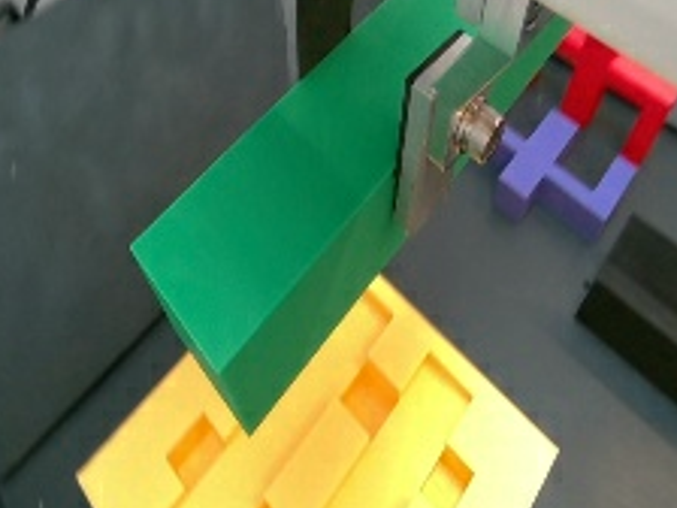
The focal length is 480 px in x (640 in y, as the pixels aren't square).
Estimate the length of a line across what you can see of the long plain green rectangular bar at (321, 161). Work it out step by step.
True size ≈ 5.6 cm
Opposite edges: (273, 113), (401, 241)
Size in the image = sqrt((401 - 273)^2 + (241 - 113)^2) = 181 px
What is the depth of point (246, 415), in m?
0.141
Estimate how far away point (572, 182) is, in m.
0.448
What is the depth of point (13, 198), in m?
0.359
